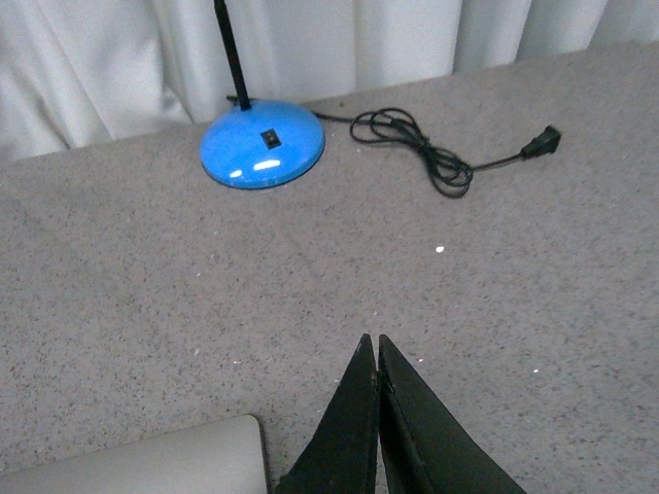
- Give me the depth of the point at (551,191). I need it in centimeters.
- Close to 41.4 centimeters.
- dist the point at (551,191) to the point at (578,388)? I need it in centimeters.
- Looks like 20.7 centimeters.
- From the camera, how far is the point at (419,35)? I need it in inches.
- 20.5 inches.
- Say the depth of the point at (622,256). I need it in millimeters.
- 357 millimeters, roughly.
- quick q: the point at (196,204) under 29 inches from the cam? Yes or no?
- yes
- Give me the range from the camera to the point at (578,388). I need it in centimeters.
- It's about 29.1 centimeters away.
